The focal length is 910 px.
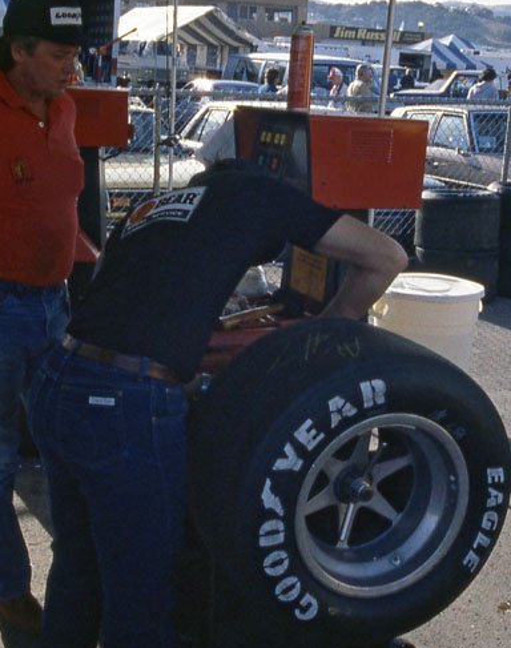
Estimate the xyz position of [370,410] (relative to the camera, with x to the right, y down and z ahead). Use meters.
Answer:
(0.30, 0.23, 2.36)

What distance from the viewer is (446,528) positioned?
8.57 feet

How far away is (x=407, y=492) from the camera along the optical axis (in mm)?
2760

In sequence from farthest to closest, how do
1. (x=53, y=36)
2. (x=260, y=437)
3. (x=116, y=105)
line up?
(x=116, y=105), (x=53, y=36), (x=260, y=437)

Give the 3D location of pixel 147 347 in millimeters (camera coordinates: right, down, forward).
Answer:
(-275, 61, 2308)

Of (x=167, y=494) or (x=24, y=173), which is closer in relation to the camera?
(x=167, y=494)

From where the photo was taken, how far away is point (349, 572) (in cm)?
261

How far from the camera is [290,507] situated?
2.33 metres

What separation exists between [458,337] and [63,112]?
8.71 ft

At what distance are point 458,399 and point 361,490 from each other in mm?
396

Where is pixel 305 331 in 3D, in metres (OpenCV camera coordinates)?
(0.13, 0.02, 2.46)

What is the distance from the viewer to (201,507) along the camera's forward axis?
7.97 feet

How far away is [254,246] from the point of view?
2300 mm

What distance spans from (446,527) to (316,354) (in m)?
0.68

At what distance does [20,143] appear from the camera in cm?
290

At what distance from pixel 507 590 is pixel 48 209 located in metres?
2.41

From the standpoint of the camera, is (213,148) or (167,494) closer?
(167,494)

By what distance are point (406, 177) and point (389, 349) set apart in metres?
1.32

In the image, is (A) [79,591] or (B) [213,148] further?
(B) [213,148]

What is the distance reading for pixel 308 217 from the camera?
7.58 feet

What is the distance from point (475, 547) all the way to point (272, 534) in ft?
2.25

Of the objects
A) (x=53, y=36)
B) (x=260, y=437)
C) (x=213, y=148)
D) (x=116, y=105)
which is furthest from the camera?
(x=116, y=105)

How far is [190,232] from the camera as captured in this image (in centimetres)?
229
